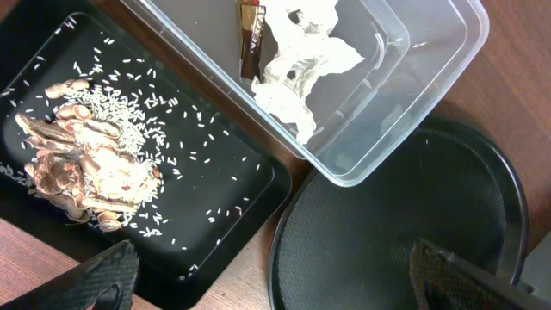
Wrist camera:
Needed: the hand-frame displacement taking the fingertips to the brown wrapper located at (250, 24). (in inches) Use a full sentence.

Measured from the fingertips in the gripper frame, the brown wrapper located at (250, 24) lies 0.9 inches to the left, 2.7 inches up and 8.1 inches forward.

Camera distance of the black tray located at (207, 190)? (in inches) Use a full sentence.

From where the picture was taken, the black tray located at (207, 190) is about 11.9 inches away.

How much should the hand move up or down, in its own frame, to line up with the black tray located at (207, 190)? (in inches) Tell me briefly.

The gripper should go 3.7 inches down.

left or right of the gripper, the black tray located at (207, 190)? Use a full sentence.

Relative to the end effector, the black tray located at (207, 190) falls on the left.

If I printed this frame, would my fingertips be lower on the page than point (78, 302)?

No.

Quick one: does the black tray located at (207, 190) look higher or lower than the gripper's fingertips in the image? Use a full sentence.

The black tray located at (207, 190) is higher in the image.

